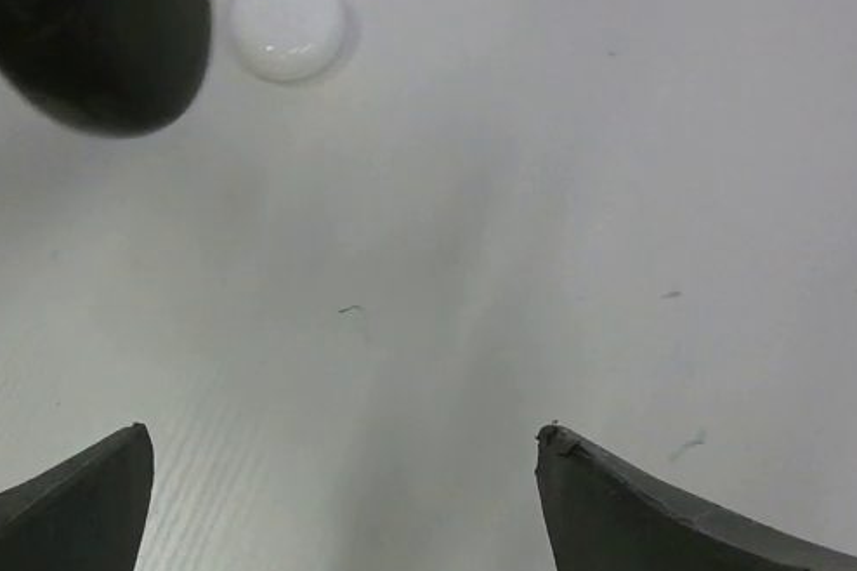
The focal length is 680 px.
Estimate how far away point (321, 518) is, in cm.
24.7
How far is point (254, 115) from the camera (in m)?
0.28
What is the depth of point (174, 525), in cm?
24.9
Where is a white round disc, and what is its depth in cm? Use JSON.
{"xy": [288, 21], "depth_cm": 27.3}
